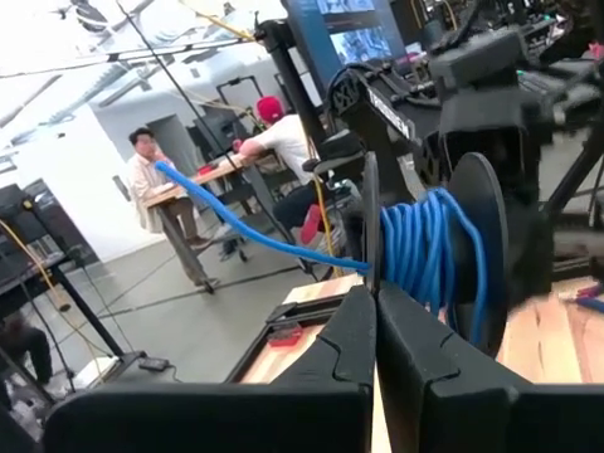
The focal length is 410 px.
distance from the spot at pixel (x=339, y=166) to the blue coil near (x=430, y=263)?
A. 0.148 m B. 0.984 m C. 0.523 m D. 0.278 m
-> B
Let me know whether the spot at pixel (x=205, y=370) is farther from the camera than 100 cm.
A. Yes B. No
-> A
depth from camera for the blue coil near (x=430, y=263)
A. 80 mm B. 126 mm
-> B
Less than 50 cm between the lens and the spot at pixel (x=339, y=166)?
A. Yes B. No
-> B
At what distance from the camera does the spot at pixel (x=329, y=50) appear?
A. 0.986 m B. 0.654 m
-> A
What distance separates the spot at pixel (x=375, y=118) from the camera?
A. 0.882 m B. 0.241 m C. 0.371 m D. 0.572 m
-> D
